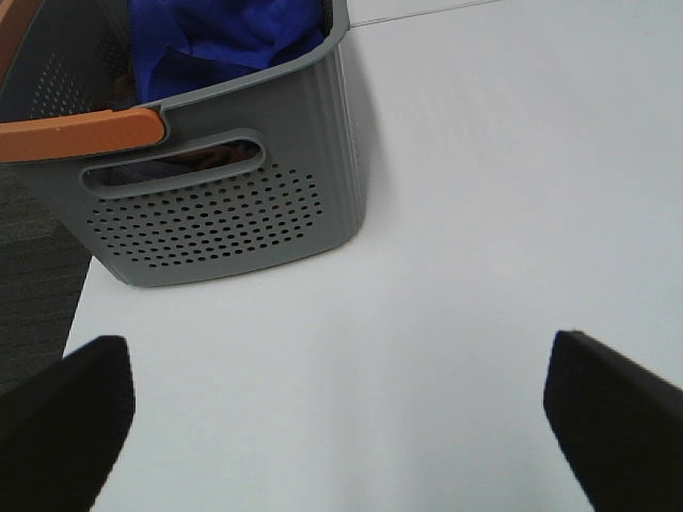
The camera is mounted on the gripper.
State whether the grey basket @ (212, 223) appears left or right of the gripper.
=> It's left for the grey basket @ (212, 223).
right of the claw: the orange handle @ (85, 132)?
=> Nope.
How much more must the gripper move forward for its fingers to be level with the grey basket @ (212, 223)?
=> About 0.274 meters along the axis.
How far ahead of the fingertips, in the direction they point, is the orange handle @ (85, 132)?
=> 0.209 meters.
